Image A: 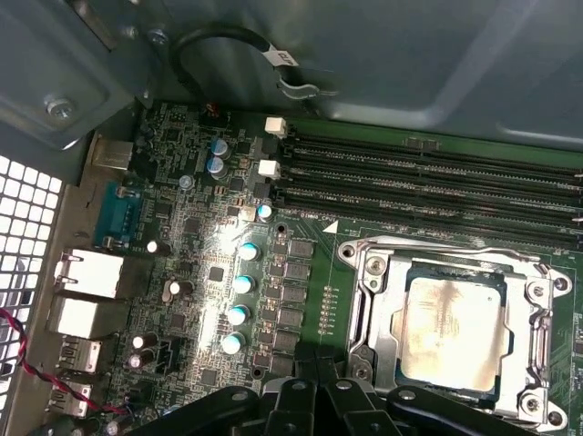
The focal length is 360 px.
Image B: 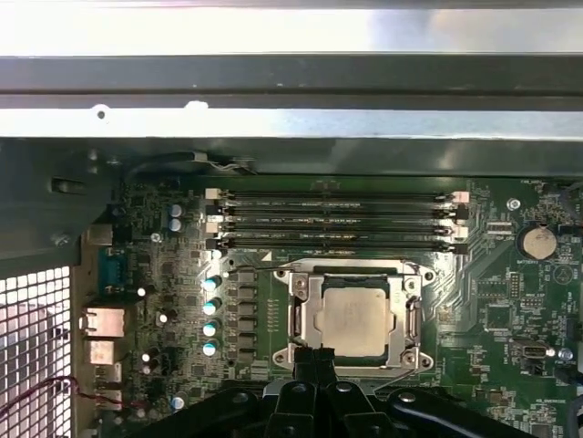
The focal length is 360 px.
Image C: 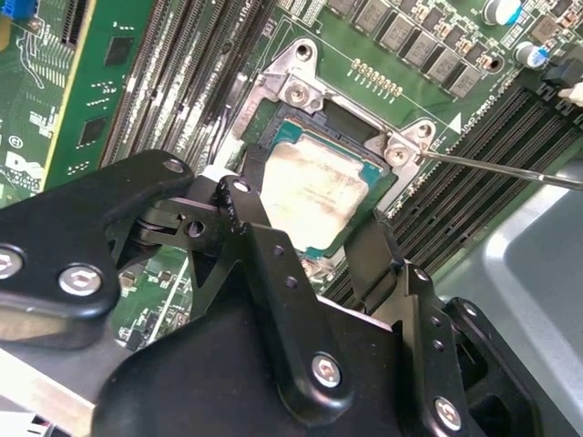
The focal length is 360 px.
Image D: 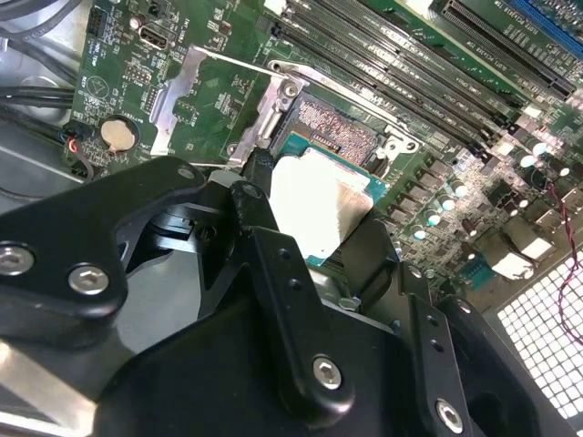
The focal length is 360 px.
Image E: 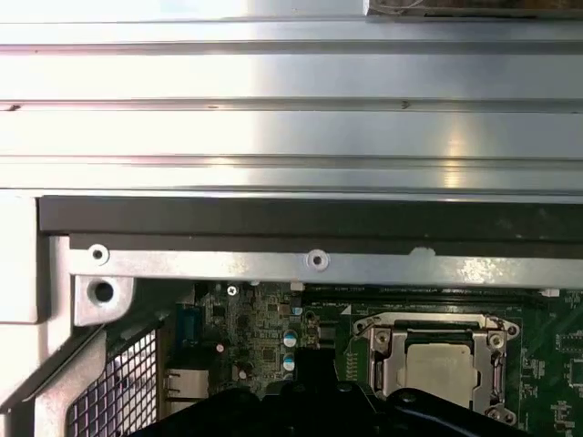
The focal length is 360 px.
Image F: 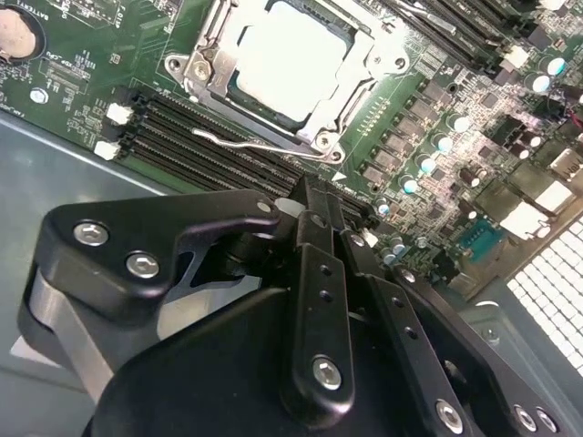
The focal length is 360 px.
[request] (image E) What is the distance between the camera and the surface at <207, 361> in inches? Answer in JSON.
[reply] {"result_in": 8.4}
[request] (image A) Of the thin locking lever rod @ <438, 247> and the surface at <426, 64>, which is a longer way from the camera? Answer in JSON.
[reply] {"result": "thin locking lever rod @ <438, 247>"}
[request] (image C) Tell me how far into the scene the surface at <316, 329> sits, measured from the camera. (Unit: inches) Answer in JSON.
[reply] {"result_in": 2.7}
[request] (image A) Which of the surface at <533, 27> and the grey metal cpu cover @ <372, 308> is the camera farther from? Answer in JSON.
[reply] {"result": "grey metal cpu cover @ <372, 308>"}
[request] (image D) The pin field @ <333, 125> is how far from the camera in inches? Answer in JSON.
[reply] {"result_in": 8.4}
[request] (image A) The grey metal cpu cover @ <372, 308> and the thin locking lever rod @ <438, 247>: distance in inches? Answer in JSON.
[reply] {"result_in": 1.6}
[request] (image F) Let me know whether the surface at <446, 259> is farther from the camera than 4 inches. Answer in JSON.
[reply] {"result": true}
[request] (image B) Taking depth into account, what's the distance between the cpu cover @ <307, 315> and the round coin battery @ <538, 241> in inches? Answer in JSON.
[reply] {"result_in": 5.9}
